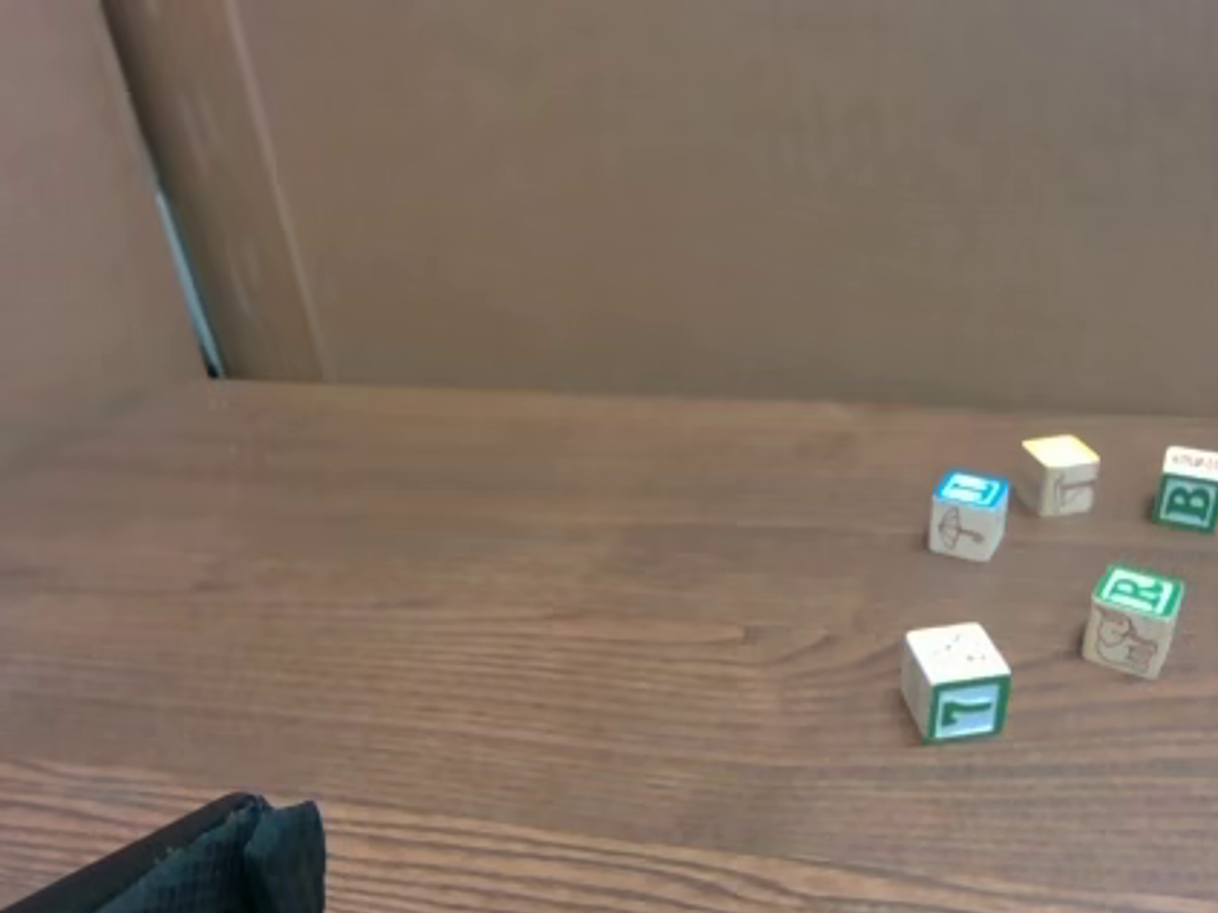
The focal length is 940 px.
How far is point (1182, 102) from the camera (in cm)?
51.2
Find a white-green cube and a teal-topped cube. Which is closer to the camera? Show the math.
White-green cube: pixel (957, 678), depth ≈ 33.2 cm
Teal-topped cube: pixel (1193, 473), depth ≈ 45.9 cm
Depths: 33.2 < 45.9
Closer: white-green cube
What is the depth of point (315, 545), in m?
0.487
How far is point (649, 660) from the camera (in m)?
0.393
